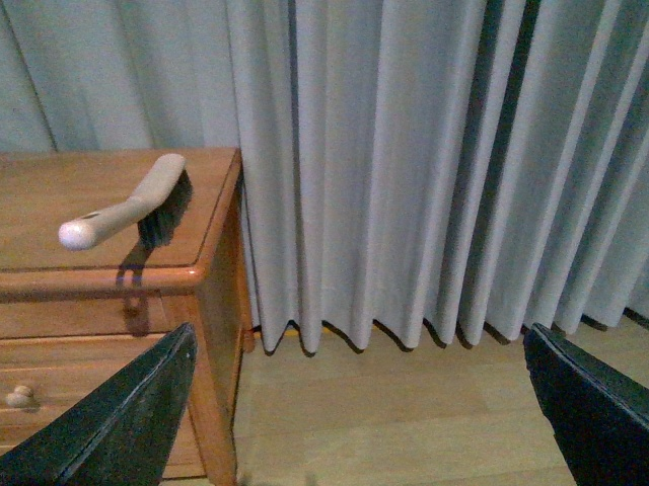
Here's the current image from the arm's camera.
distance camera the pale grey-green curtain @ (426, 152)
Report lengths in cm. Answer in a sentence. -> The distance from the camera to the pale grey-green curtain @ (426, 152) is 74.1 centimeters.
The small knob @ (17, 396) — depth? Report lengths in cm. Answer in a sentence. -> The small knob @ (17, 396) lies at roughly 48.0 centimeters from the camera.
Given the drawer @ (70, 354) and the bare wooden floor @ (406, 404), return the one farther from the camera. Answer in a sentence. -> Comparing how far the drawer @ (70, 354) and the bare wooden floor @ (406, 404) are from the camera, the farther is the bare wooden floor.
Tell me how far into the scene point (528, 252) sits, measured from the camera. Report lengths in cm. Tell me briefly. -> Looking through the camera, point (528, 252) is about 85.0 centimeters away.
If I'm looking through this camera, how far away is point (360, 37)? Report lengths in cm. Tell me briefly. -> The depth of point (360, 37) is 67.0 centimeters.
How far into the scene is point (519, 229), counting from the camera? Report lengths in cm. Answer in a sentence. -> From where the picture was taken, point (519, 229) is about 85.4 centimeters away.
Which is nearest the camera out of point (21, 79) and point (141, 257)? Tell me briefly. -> Depth-wise, of point (21, 79) and point (141, 257), the nearer is point (141, 257).
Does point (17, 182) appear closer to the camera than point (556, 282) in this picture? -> Yes
